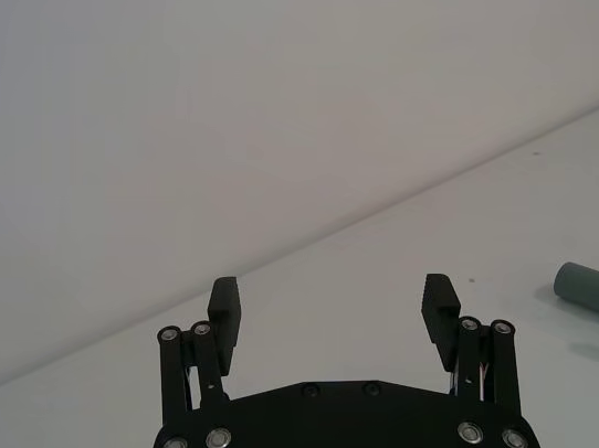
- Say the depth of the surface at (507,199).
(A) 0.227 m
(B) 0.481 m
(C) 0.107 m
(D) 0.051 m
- (B)
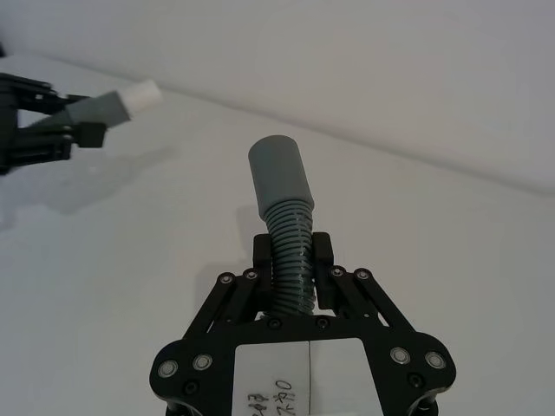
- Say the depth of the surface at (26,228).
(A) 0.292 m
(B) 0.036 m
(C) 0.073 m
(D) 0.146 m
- (A)
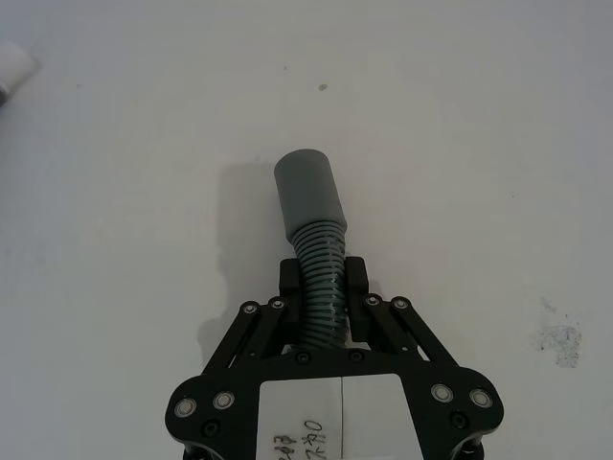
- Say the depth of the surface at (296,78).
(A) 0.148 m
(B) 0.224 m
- (B)
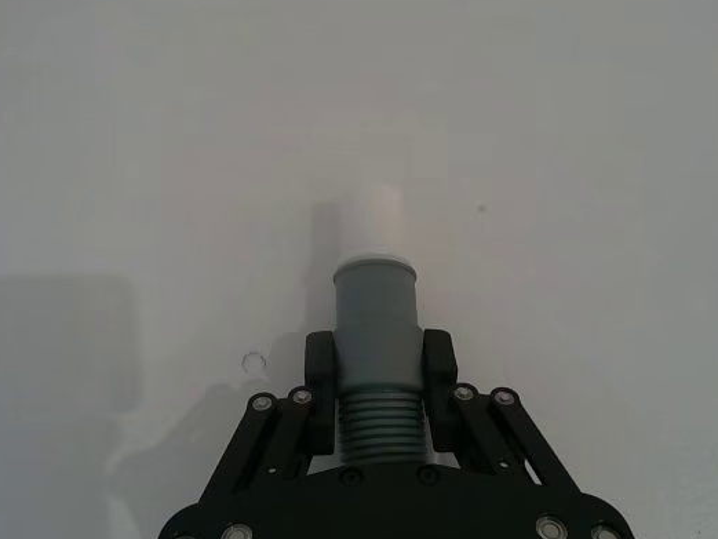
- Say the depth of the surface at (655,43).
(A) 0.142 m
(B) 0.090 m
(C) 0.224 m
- (C)
